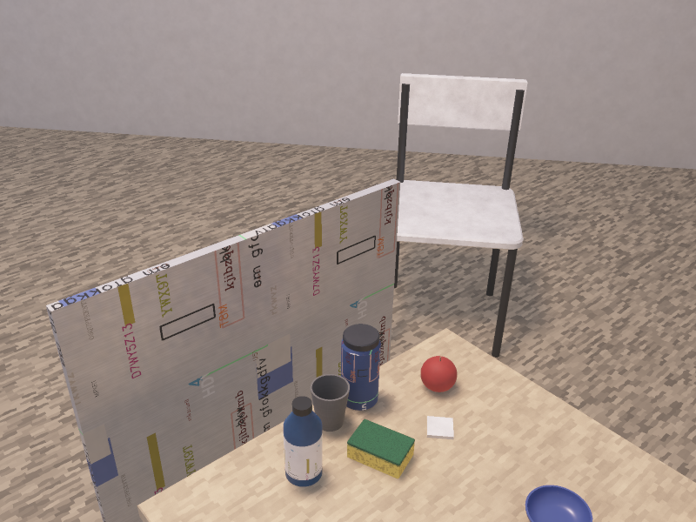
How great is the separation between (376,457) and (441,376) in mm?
213

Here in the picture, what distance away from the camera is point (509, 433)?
45.97 inches

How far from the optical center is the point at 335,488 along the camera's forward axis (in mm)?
1062

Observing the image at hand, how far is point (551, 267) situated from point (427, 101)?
0.985 meters

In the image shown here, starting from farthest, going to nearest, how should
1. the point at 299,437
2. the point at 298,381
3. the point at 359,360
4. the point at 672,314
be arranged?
the point at 672,314, the point at 298,381, the point at 359,360, the point at 299,437

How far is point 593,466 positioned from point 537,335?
1.370 meters

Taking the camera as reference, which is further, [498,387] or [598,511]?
[498,387]

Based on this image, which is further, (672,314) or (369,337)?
(672,314)

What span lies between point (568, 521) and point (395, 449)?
0.914 feet

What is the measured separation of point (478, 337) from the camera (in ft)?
7.964

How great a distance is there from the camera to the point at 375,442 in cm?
109.7

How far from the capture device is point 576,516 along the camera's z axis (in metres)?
1.016

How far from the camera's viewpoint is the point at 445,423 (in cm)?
117.8

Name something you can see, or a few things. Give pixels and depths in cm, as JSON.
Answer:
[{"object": "tile", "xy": [439, 427], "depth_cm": 116.9}, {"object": "cup", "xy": [330, 407], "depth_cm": 112.6}, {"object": "jar", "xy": [361, 364], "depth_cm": 114.8}, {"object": "sponge", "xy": [380, 448], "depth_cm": 108.6}]

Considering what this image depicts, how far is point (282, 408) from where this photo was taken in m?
1.444

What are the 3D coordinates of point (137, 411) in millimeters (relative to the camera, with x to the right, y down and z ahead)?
(-367, 262, 1179)

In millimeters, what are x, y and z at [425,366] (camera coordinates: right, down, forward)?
(143, 194, 1237)

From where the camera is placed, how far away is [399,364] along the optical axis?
1.322 m
